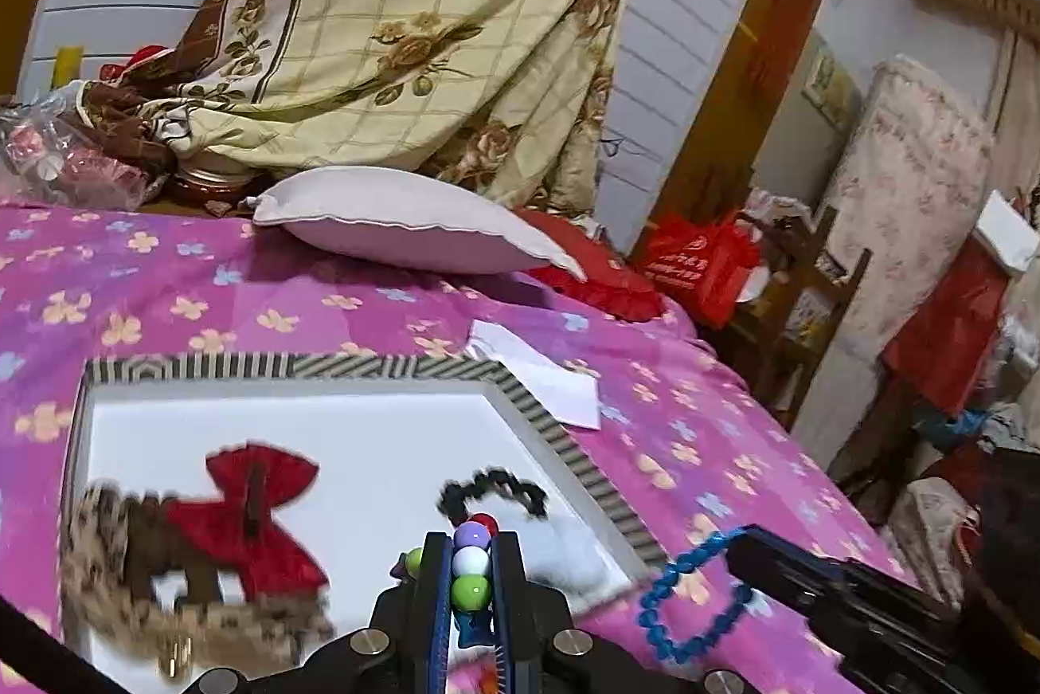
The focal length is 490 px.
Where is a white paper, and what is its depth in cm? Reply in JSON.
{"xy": [568, 394], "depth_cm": 45.9}
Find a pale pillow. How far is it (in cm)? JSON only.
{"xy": [383, 215], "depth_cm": 48.0}
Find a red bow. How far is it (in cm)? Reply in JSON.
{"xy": [259, 477], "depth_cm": 24.4}
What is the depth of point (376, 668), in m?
0.071
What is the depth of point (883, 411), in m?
1.357
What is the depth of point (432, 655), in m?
0.075
